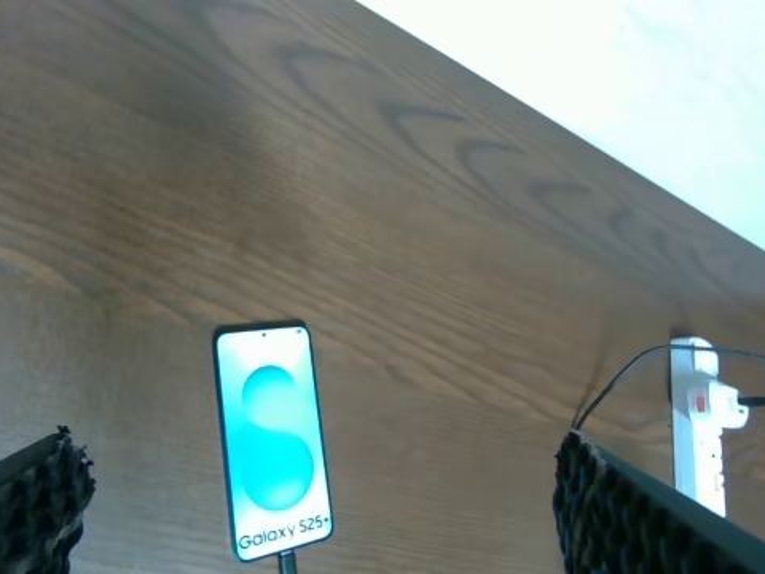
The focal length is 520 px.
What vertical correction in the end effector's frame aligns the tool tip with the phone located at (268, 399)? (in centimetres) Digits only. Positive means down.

16.5

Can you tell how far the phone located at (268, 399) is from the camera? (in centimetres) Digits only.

37.4

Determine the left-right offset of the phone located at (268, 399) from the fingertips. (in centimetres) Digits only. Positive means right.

-4.3

